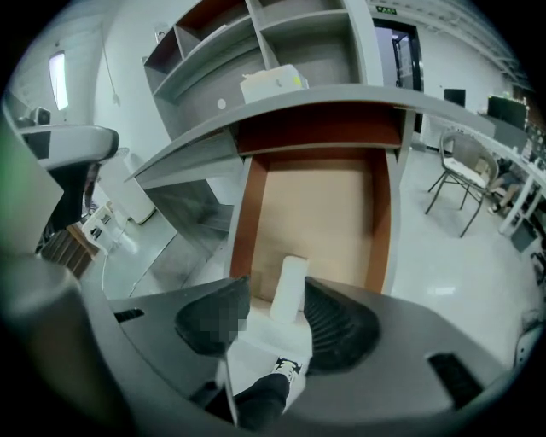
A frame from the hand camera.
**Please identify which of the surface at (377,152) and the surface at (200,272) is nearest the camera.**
The surface at (377,152)

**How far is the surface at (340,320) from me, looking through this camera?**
49 mm

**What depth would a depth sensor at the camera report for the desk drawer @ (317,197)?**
178 mm

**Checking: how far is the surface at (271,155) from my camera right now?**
197 mm

